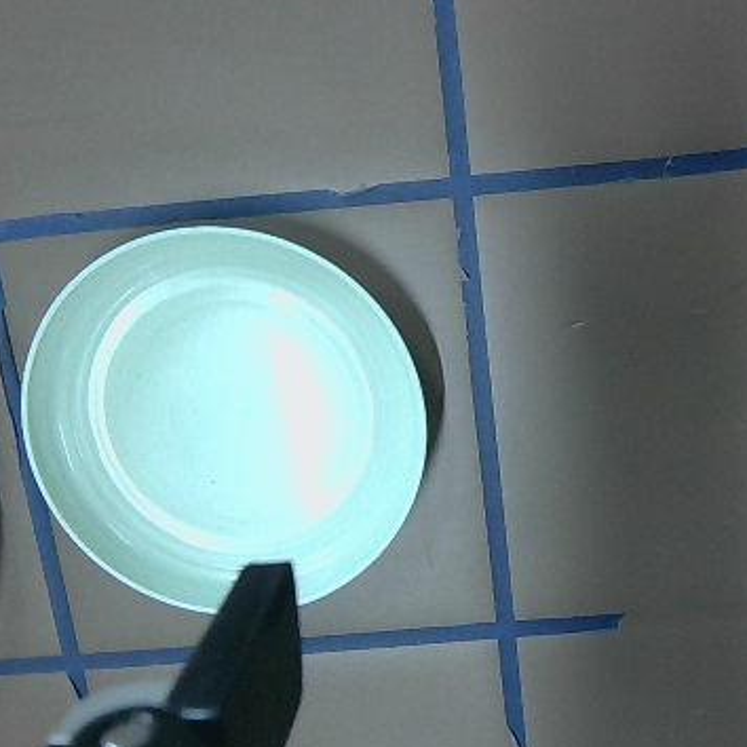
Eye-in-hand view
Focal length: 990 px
Work out how far the gripper fingertips are from the plate located at column 224, row 399. (Unit: inches) Just the number.
14.7

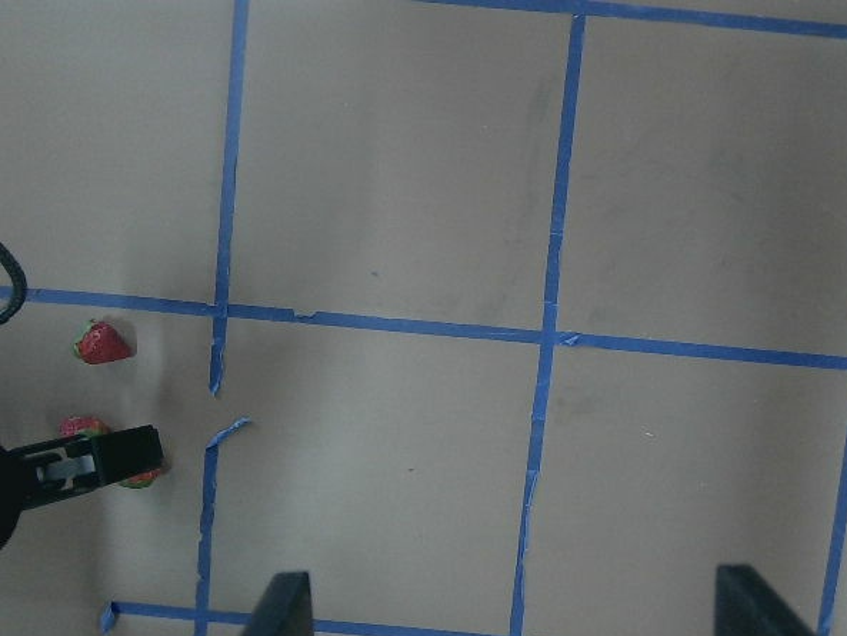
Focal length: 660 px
Work out how far the gripper fingertips are from the strawberry located at column 100, row 346. (Unit: inches) Just the number.
16.1

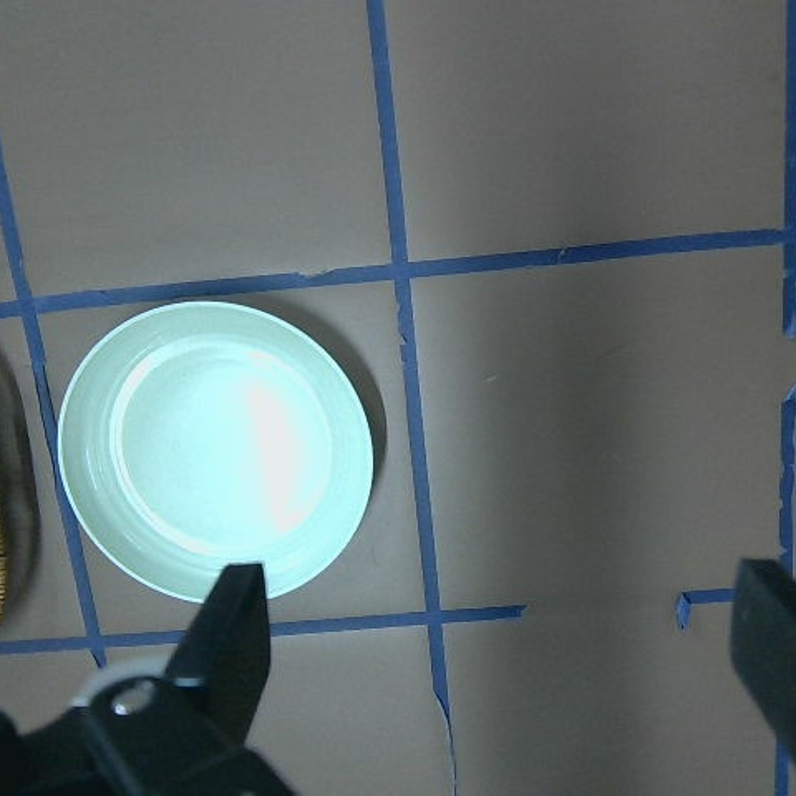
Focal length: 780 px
Work out how far the gripper fingertips are from the plate located at column 214, row 435. (Unit: inches) Just the number.
14.7

